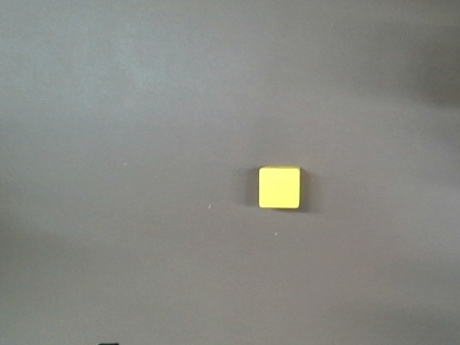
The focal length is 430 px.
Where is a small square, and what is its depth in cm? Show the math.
Location: (279, 183)
Edge pixels: (280, 166), (280, 207)
Size in the image = 207 - 166 = 41 px
Physical size ≈ 5.1 cm
Distance = focal length · physical size / size in the image = 430 · 5.1 / 41 = 53.5 cm
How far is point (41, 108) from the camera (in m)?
0.59
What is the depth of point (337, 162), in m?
0.57
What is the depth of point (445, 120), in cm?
55.6
